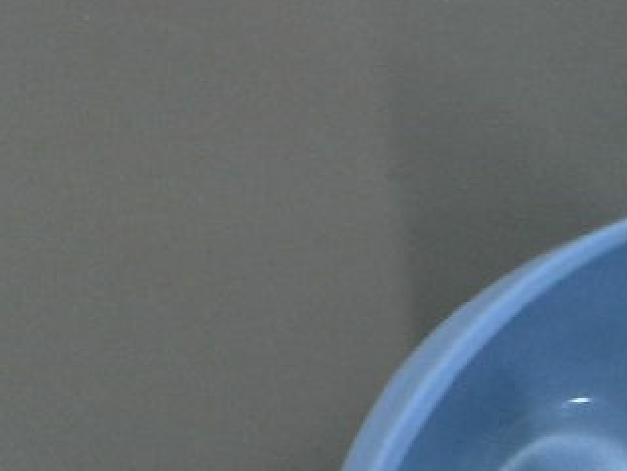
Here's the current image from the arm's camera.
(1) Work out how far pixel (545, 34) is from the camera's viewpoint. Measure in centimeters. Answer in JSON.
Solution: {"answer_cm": 21.7}
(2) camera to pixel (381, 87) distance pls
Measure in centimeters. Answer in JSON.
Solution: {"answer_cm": 21.3}
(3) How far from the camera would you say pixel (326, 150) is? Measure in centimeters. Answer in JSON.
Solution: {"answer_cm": 21.2}
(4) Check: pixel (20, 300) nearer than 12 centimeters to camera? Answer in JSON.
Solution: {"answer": false}
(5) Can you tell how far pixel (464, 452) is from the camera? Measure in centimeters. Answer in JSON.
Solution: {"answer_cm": 20.1}
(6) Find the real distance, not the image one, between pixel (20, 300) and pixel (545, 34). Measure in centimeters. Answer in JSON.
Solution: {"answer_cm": 13.6}
